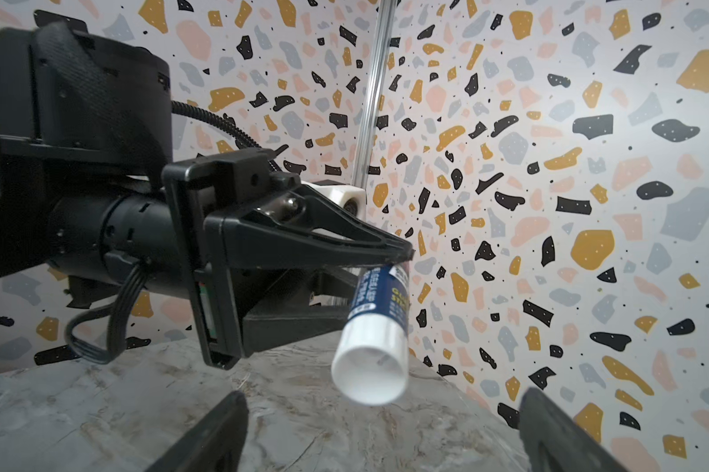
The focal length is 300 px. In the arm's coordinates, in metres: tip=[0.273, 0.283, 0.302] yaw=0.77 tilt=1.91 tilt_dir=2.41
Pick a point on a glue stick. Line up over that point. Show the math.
Glue stick: pixel (374, 338)
Spot straight below the gripper: (381, 404)
Gap right in the picture: about -0.006 m
Gap up in the picture: about 0.006 m
Picture right, in the arm's axes = (cos(yaw), sin(yaw)) = (cos(0.77), sin(0.77)) = (0.718, 0.696)
Picture up, in the arm's axes = (-sin(yaw), cos(yaw)) = (-0.696, 0.718)
Move = gap right * picture right + gap up * picture up = -0.006 * (0.718, 0.696) + 0.006 * (-0.696, 0.718) = (-0.008, 0.000) m
Target = tip + move = (0.273, 0.283) + (-0.008, 0.000) = (0.265, 0.283) m
Distance to move = sqrt((-0.008)^2 + 0.000^2) = 0.008 m
Already lined up (within 0.02 m)? 0.008 < 0.02, so yes
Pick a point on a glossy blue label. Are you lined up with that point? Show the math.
Glossy blue label: pixel (380, 293)
Spot straight below the gripper: (381, 404)
Gap right in the picture: about -0.006 m
Gap up in the picture: about 0.028 m
Picture right, in the arm's axes = (cos(yaw), sin(yaw)) = (cos(0.77), sin(0.77)) = (0.718, 0.696)
Picture up, in the arm's axes = (-sin(yaw), cos(yaw)) = (-0.696, 0.718)
Move = gap right * picture right + gap up * picture up = -0.006 * (0.718, 0.696) + 0.028 * (-0.696, 0.718) = (-0.024, 0.016) m
Target = tip + move = (0.273, 0.283) + (-0.024, 0.016) = (0.249, 0.299) m
Distance to move = sqrt((-0.024)^2 + 0.016^2) = 0.029 m
Lined up (within 0.02 m)? 0.029 >= 0.02, so no
